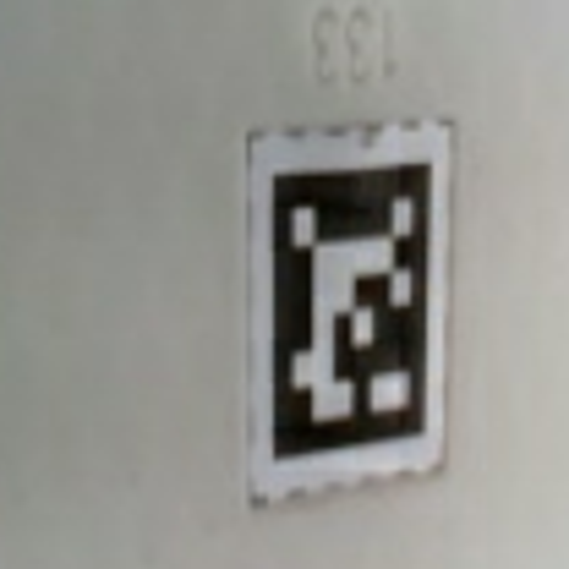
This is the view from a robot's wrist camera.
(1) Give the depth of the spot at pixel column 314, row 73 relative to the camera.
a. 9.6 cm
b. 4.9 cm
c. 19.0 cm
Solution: a
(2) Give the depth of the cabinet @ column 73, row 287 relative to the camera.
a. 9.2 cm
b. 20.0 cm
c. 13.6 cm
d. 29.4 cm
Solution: a
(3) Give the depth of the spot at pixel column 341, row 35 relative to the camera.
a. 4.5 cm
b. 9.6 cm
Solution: b
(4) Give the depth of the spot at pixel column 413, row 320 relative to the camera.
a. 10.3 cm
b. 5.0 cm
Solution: a
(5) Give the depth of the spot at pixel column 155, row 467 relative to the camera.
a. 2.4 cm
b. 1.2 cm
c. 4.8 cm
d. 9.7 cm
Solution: d
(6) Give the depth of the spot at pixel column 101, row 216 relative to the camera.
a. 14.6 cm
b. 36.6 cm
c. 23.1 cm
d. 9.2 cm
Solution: d
